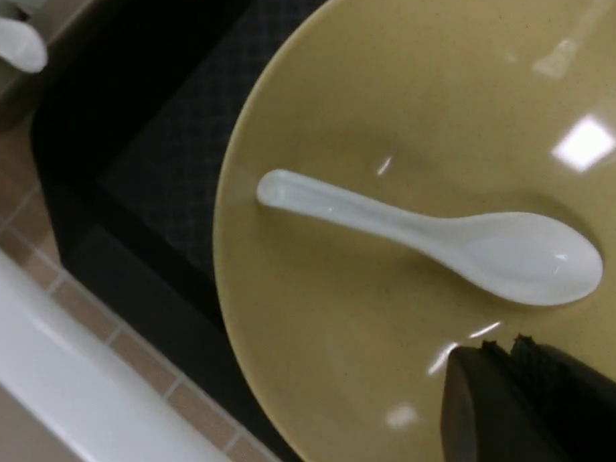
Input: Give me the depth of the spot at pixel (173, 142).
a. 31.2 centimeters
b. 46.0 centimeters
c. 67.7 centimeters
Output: a.
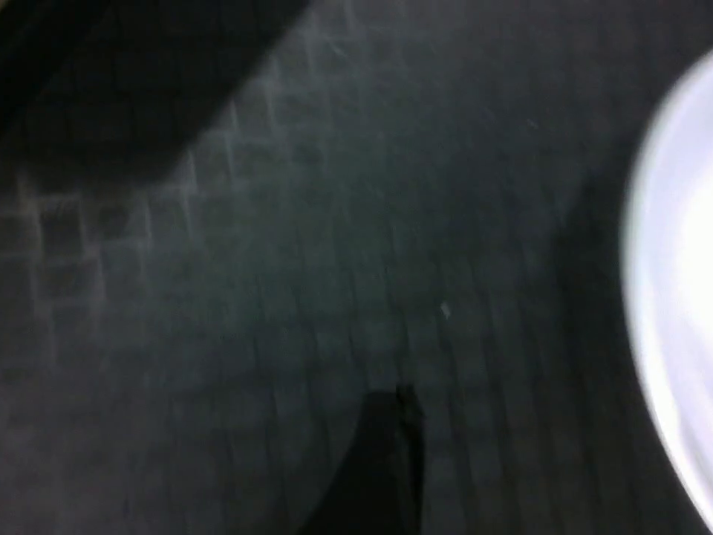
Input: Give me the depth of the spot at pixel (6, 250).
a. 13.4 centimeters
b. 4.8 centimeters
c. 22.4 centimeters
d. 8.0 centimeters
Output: a.
